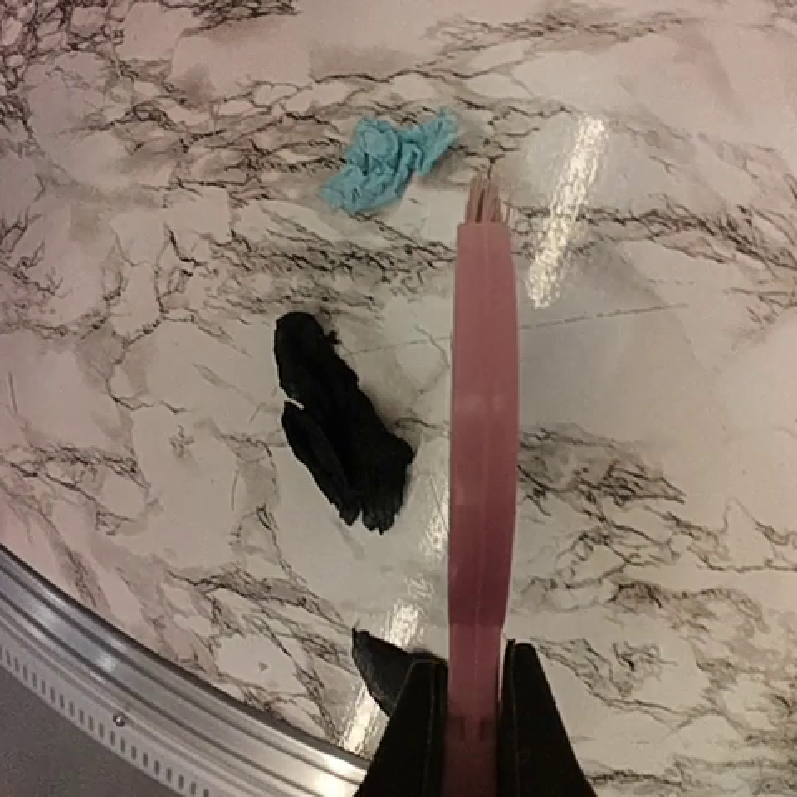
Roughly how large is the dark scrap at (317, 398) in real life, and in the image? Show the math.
Real size ≈ 10.2 cm
Edge pixels: (274, 334), (395, 515)
Apparent size = √((395 − 274)² + (515 − 334)²) = 218 px
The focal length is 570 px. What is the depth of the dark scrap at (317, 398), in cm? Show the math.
Depth = focal length × real size / apparent size = 570 × 10.2 / 218 = 26.7 cm
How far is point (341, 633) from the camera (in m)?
0.279
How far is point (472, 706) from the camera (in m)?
0.077
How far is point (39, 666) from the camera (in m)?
0.340
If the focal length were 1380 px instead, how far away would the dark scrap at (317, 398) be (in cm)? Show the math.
Depth = focal length × real size / apparent size = 1380 × 10.2 / 218 = 64.6 cm
